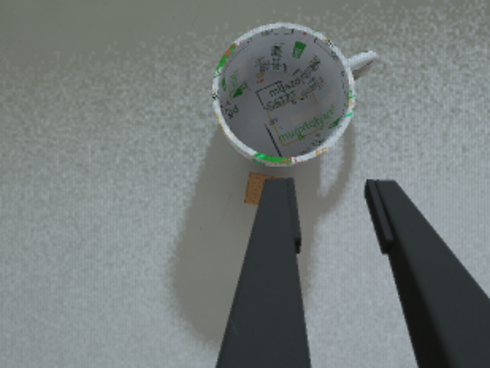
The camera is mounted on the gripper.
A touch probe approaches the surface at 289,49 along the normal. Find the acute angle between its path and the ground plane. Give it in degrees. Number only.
3
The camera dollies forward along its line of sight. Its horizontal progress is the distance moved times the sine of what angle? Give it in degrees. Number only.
2
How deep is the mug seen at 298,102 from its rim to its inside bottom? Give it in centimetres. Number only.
9.0
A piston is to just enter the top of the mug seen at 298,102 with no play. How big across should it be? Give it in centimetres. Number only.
9.0
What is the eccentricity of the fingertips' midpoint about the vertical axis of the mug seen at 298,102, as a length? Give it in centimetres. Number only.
7.0
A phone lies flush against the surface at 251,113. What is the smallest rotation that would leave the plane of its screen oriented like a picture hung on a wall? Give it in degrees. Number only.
90
